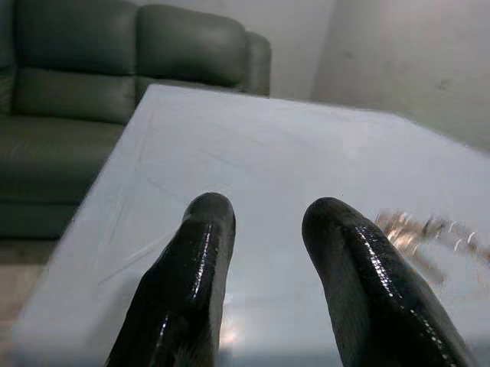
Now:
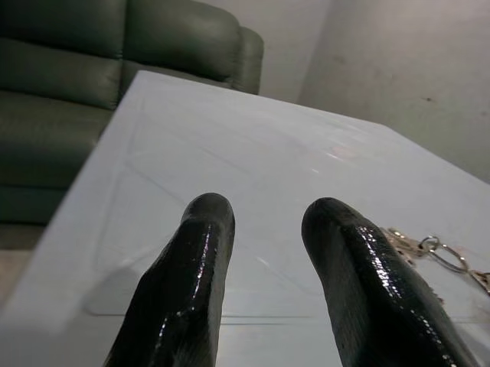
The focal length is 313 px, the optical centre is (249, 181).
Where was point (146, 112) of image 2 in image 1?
[156, 124]
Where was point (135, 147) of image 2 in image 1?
[145, 156]
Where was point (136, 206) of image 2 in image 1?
[146, 210]
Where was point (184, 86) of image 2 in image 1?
[192, 95]
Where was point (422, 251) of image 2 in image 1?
[427, 235]
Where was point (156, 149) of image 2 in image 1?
[165, 157]
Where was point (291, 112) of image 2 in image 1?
[299, 111]
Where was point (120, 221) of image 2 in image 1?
[131, 224]
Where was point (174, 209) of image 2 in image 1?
[181, 210]
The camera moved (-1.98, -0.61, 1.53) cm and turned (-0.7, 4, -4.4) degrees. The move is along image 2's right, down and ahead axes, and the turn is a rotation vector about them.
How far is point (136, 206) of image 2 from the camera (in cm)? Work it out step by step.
Same point in image 1: (146, 210)
Lens distortion: small
With the camera's turn undone = (146, 210) rotated by (0.7, -4, 4.4) degrees = (119, 198)
Shift in x = 119 − 136 = -17 px
Pixels from centre = 119 − 249 = -130 px
Depth = (focal length × move right − pixels from centre × move ahead) / shift = (313 × (-1.98) − (-130) × 1.53) / (-17) = (-619.74 − (-198.9)) / (-17) = -420.84 / (-17) = 24.8 cm
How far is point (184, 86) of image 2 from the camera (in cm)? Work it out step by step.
Same point in image 1: (192, 95)
Lens distortion: small
With the camera's turn undone = (192, 95) rotated by (0.7, -4, 4.4) degrees = (176, 85)
Shift in x = 176 − 184 = -8 px, too small to triangulate
Depth by eye ≈ 74.0 cm
